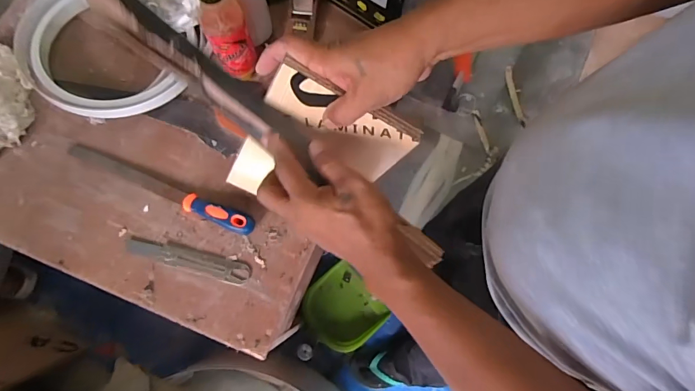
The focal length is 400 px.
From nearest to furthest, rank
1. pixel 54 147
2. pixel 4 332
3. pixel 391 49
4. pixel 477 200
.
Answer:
pixel 391 49 < pixel 477 200 < pixel 54 147 < pixel 4 332

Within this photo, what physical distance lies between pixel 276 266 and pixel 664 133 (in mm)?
454

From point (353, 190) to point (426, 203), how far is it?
1135mm

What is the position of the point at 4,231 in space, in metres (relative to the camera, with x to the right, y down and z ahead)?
(-0.472, 0.050, 0.555)

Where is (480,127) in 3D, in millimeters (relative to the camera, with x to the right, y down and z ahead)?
(481, -243, 1454)

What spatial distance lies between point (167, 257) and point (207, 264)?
5.3cm

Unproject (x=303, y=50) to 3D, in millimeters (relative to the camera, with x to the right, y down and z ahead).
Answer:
(-38, -126, 349)

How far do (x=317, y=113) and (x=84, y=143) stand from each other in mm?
405

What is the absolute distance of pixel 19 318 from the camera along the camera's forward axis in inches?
44.96

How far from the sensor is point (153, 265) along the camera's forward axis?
0.552m

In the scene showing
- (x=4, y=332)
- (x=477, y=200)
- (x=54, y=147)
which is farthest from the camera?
(x=4, y=332)

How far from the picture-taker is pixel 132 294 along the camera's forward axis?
53.9 centimetres

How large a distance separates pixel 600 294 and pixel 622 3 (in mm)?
229

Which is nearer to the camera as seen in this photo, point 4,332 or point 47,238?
point 47,238

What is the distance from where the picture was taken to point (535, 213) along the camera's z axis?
299 mm

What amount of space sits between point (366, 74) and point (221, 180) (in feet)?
1.074

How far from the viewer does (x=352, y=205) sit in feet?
1.126

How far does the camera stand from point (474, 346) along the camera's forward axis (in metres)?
0.325

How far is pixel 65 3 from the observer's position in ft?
2.016

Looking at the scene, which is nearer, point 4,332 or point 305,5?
point 305,5

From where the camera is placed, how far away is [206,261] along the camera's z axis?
55.3cm

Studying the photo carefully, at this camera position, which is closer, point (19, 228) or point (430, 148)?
point (19, 228)

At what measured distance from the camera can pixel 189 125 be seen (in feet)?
1.945
